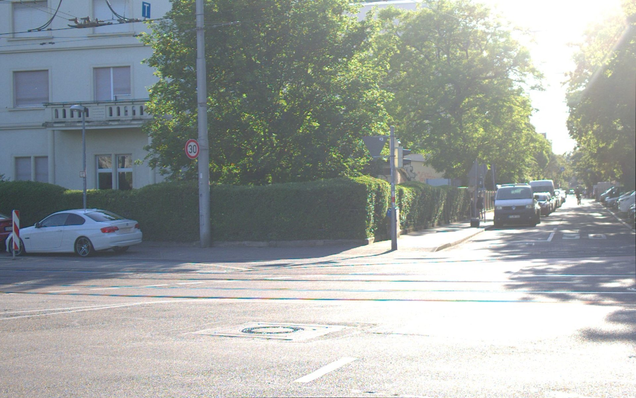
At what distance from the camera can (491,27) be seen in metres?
76.5

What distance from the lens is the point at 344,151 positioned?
3949cm

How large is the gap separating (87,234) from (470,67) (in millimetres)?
40352

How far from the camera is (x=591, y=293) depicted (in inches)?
668

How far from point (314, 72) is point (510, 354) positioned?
3137 cm

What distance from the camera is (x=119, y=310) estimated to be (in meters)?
15.0

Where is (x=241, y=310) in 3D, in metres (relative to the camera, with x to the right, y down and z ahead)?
(-0.96, 1.48, 14.71)

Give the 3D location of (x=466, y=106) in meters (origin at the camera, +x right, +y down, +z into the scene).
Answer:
(10.15, -5.90, 76.56)

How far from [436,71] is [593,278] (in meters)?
53.0

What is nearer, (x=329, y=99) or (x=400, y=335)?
(x=400, y=335)

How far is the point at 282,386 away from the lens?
8.51m

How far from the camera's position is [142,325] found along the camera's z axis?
13.1 m

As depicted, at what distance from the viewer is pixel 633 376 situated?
9.38 metres

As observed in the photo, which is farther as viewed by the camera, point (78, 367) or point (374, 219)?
point (374, 219)

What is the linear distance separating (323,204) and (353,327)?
21.3 m

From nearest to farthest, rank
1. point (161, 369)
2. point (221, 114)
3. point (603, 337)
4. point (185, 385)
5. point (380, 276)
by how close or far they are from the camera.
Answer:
point (185, 385) → point (161, 369) → point (603, 337) → point (380, 276) → point (221, 114)

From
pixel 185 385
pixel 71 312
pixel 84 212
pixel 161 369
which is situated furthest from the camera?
pixel 84 212

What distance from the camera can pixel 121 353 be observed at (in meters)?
10.5

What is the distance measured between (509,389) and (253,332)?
4.41 metres

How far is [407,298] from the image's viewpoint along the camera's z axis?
16.8 meters

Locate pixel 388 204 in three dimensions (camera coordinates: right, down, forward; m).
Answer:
(2.31, 0.31, 36.22)

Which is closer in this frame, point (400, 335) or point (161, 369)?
point (161, 369)

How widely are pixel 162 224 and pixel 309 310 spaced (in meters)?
22.1
